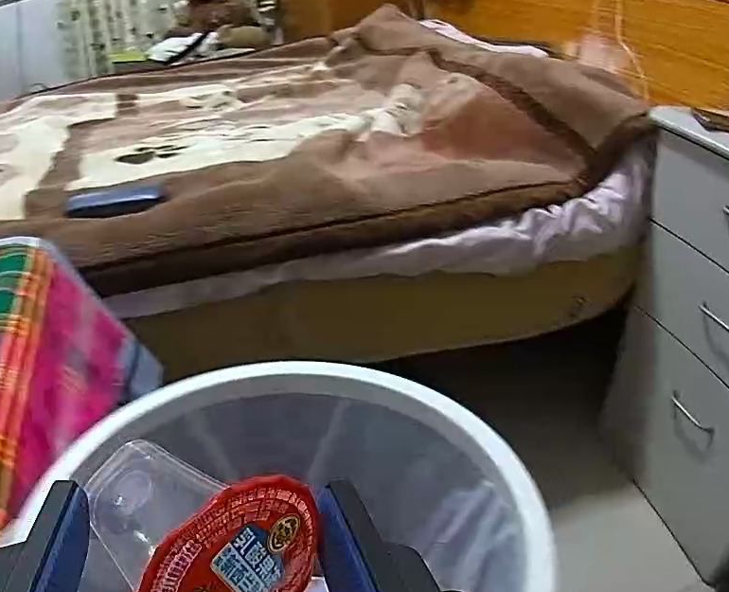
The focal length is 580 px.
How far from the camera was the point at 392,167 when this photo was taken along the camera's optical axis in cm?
84.2

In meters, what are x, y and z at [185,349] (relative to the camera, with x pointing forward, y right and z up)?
(0.681, -0.216, -0.064)

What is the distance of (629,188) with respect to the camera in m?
0.776

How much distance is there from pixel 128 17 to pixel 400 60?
163.1cm

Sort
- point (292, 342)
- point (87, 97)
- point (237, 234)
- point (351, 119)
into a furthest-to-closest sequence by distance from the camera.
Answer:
point (87, 97) > point (351, 119) > point (292, 342) > point (237, 234)

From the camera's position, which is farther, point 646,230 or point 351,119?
point 351,119

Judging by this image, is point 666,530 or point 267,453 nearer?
point 267,453

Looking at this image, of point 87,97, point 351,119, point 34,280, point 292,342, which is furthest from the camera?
point 87,97

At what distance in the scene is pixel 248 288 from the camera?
67.2 centimetres

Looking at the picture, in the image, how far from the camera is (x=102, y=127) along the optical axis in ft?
3.829

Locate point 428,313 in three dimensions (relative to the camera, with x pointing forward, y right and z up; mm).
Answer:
(765, 84, -21)

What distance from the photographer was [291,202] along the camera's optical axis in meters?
0.694

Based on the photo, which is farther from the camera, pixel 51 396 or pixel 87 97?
pixel 87 97

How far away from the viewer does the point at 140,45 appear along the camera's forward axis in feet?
7.761

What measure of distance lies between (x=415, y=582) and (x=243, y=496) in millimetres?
34

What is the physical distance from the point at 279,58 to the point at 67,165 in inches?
40.05

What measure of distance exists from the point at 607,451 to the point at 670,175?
0.482 meters

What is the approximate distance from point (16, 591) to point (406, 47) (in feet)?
4.810

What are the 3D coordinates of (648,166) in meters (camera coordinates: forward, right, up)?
(0.770, 0.427, 0.191)

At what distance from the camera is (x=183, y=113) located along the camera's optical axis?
1220 millimetres

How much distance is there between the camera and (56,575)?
78 millimetres

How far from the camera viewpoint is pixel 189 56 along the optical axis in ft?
7.267

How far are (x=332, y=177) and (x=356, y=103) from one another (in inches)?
21.06
